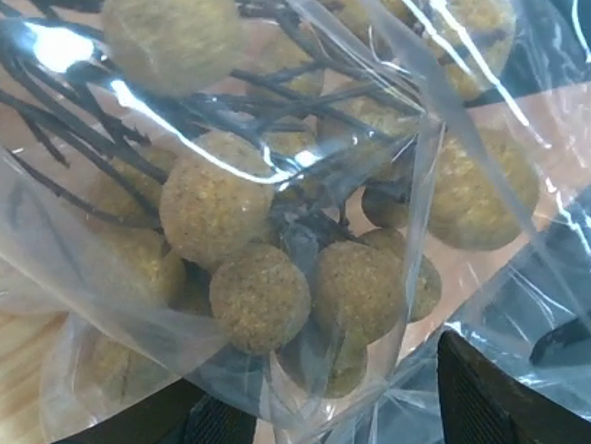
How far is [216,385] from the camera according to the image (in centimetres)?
10.4

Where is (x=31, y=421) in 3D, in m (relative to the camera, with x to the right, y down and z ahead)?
(-0.067, 0.051, 0.145)

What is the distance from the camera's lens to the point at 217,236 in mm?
170

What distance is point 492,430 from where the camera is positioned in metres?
0.086

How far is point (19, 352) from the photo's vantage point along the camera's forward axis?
0.480 feet

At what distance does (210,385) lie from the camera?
103 millimetres

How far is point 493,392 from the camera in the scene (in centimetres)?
9.5

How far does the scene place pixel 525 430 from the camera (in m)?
0.078

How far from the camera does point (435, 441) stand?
0.638 ft

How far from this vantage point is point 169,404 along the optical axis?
0.094 metres
